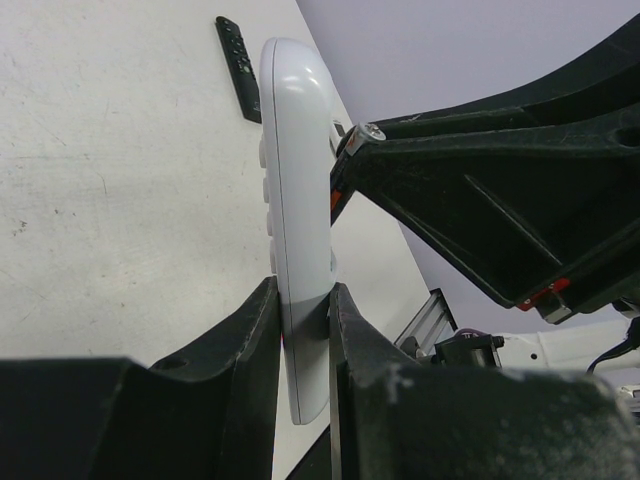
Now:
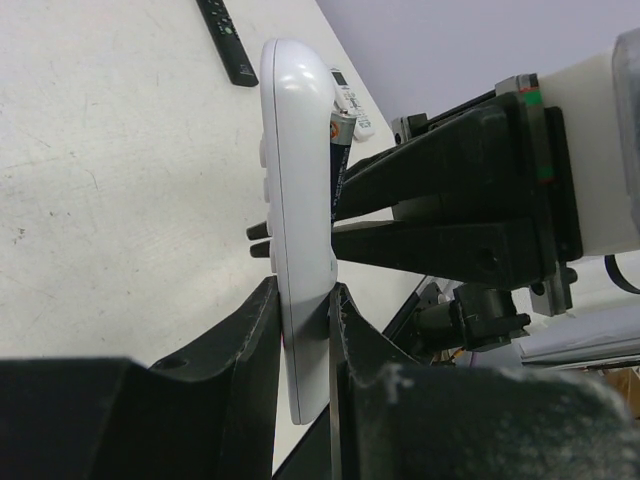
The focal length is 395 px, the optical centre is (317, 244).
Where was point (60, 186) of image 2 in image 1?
[69, 185]
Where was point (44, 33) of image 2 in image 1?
[77, 39]
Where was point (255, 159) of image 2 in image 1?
[258, 191]
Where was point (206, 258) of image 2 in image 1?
[203, 281]
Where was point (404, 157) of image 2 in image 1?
moved
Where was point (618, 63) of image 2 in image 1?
moved
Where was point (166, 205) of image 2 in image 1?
[171, 221]
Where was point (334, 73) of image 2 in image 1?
[336, 125]
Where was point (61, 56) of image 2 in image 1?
[90, 62]
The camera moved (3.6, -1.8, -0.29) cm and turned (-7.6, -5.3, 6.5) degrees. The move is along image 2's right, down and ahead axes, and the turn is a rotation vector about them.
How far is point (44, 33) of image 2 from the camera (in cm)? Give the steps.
Same point in image 1: (77, 39)
Lens distortion: small
With the camera's turn undone = (77, 39) rotated by (7.6, 5.3, -6.5) degrees = (84, 9)
Parallax in x = 84 − 44 = 40 px
Pixels from centre = 84 − 317 = -233 px
Depth = (focal length × move right − pixels from centre × move ahead) / parallax = (395 × 3.6 − (-233) × (-0.29)) / 40 = (1422 − 67.57) / 40 = 1354.43 / 40 = 33.9 cm
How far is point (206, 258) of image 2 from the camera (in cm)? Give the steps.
Same point in image 1: (203, 281)
Lens distortion: small
With the camera's turn undone = (203, 281) rotated by (7.6, 5.3, -6.5) degrees = (244, 239)
Parallax in x = 244 − 206 = 38 px
Pixels from centre = 244 − 317 = -73 px
Depth = (focal length × move right − pixels from centre × move ahead) / parallax = (395 × 3.6 − (-73) × (-0.29)) / 38 = (1422 − 21.17) / 38 = 1400.83 / 38 = 36.9 cm
